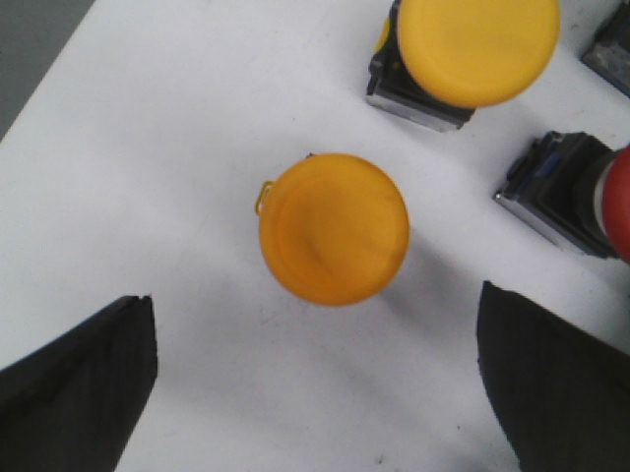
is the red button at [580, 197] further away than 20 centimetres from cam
No.

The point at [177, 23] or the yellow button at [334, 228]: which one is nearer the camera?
The nearer one is the yellow button at [334, 228].

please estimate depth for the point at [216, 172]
19.2 centimetres or so.

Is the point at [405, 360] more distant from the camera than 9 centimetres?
Yes.

